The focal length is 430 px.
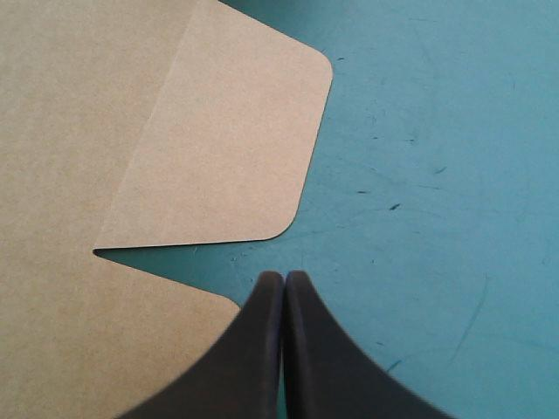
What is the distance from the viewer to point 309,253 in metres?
0.22

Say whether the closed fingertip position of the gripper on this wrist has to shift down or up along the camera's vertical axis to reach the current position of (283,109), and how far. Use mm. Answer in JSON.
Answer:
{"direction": "up", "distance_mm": 79}

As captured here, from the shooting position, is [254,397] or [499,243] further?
[499,243]

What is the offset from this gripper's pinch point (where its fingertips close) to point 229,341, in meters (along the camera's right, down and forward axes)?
(-0.011, -0.003, -0.040)

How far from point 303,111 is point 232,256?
93 millimetres

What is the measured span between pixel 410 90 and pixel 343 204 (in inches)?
3.21

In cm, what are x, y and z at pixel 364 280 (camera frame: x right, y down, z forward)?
(4.3, 4.5, 21.4)

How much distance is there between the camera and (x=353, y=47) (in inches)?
10.47

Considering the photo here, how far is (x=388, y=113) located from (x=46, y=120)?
0.20 metres

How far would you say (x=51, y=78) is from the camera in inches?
10.73

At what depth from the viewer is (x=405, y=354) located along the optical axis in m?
0.20

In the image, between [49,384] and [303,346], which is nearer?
[303,346]

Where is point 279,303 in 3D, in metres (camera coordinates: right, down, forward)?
(0.000, 0.026, 0.099)

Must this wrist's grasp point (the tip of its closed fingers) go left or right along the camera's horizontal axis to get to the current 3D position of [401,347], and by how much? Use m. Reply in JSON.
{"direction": "right", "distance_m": 0.056}

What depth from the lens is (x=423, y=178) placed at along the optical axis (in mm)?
231

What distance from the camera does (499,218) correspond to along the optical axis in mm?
221

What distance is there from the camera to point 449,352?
0.20m

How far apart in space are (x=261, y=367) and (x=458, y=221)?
177mm

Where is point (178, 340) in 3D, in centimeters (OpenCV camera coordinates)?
(-4.8, 7.3, 20.9)

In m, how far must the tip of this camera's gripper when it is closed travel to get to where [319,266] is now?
0.10

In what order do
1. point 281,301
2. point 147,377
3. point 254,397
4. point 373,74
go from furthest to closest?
point 373,74
point 147,377
point 281,301
point 254,397

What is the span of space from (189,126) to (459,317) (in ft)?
0.57

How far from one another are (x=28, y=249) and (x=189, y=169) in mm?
94

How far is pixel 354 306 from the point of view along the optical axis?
210 millimetres

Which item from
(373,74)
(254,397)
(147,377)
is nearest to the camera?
(254,397)

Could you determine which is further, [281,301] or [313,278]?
[313,278]

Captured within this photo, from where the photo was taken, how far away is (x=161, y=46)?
27.6 centimetres
